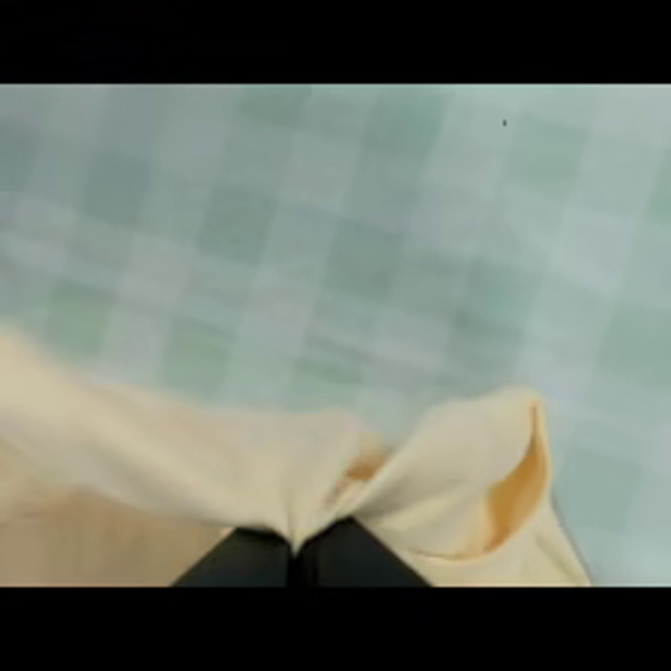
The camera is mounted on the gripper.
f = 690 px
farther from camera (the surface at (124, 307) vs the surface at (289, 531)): the surface at (124, 307)
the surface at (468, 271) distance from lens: 39.1 cm
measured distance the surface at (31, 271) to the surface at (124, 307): 6.6 cm
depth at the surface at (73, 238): 42.9 cm
